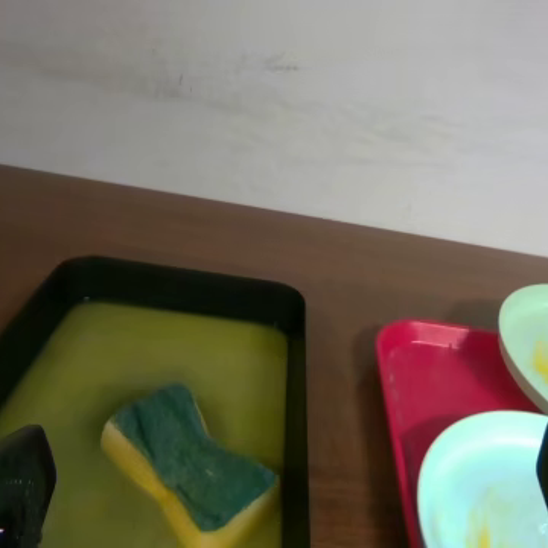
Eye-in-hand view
> Operator check: the black tray at (177, 282) left or right of TCP?
a) right b) left
b
> Approach-axis distance from fingertips to the black tray at (177, 282), please.
a) 27.8 cm b) 50.1 cm
a
